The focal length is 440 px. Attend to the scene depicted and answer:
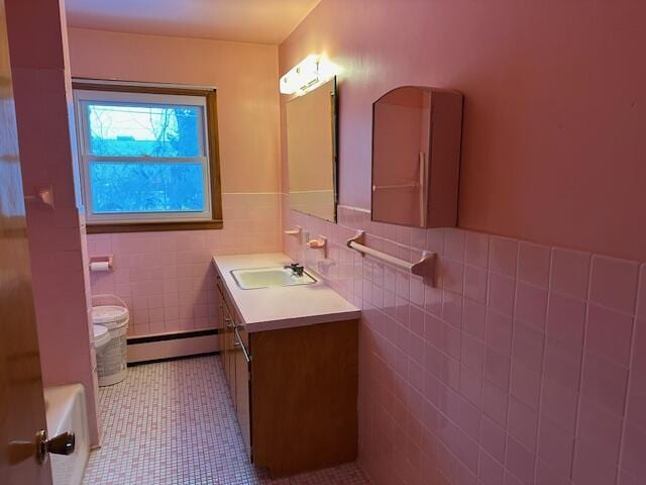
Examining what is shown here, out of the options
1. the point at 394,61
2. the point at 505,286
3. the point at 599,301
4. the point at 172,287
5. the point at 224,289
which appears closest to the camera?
the point at 599,301

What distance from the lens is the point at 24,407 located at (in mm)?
850

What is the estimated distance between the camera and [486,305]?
128 centimetres

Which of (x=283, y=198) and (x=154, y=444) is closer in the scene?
(x=154, y=444)

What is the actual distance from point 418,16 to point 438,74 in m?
0.26

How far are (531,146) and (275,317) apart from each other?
132cm

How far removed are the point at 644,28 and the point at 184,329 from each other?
338 centimetres

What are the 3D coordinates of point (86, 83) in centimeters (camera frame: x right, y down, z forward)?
(-165, -111, 309)

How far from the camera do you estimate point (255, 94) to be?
344cm

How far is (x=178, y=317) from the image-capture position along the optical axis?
3.51 meters

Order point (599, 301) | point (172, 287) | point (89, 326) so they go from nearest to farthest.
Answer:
point (599, 301) < point (89, 326) < point (172, 287)

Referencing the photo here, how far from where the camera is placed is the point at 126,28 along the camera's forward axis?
9.84ft

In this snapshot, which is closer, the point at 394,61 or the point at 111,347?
the point at 394,61

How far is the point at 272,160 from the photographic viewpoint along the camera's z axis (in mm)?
3564

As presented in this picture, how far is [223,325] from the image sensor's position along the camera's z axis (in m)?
3.01

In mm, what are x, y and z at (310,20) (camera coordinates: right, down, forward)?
(-76, -1336, 2672)

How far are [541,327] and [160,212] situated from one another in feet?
9.72

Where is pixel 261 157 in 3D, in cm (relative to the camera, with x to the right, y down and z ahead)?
(-49, -68, 354)

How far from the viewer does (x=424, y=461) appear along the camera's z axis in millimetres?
1643

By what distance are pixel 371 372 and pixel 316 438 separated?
1.51 feet

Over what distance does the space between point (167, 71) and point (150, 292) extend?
5.42 feet

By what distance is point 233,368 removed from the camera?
2.56 meters

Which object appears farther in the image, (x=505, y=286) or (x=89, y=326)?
(x=89, y=326)
